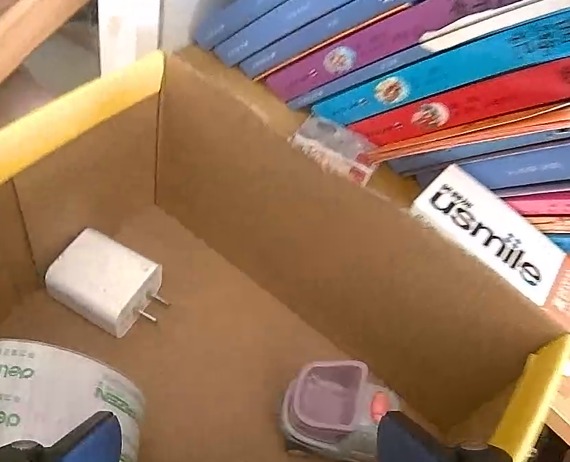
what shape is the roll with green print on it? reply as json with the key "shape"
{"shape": "cylinder"}

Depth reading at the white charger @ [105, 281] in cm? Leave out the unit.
25.5

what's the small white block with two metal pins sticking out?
a charger plug

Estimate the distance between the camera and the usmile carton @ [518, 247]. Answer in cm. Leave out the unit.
26.1

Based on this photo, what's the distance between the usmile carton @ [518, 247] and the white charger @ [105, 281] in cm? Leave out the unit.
22.4

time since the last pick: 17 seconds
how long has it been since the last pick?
it's been 17 seconds since the last pick.

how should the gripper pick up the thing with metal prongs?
grip its body, avoid the prongs

